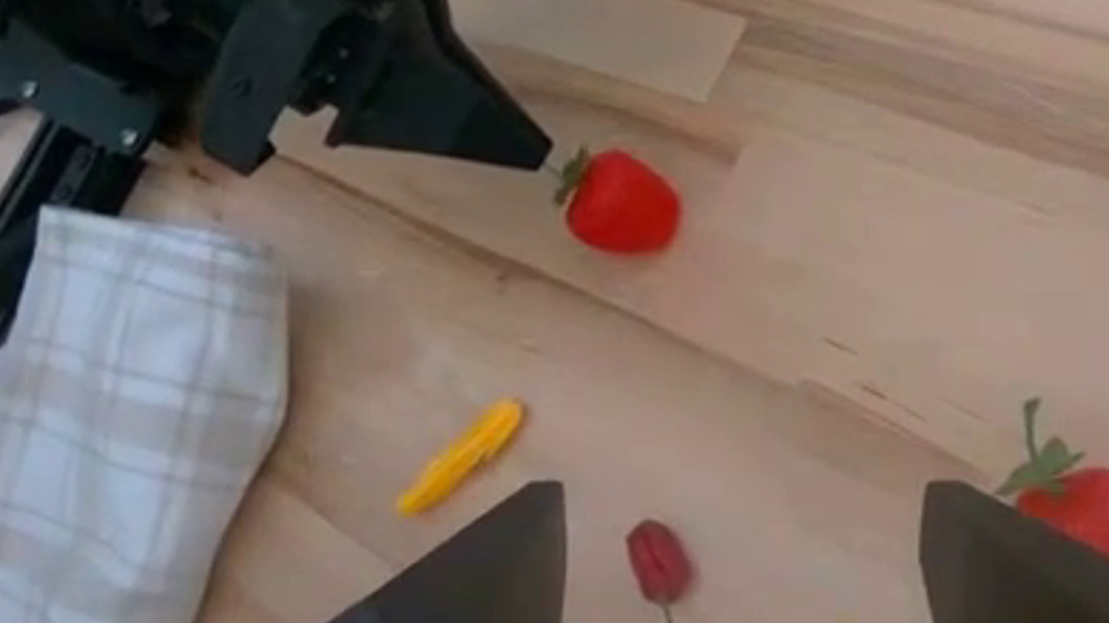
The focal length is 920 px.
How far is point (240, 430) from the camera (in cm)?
40.6
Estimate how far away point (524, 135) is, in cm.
35.4
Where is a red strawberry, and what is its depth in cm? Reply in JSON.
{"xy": [624, 214], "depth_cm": 35.6}
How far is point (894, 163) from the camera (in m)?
0.352
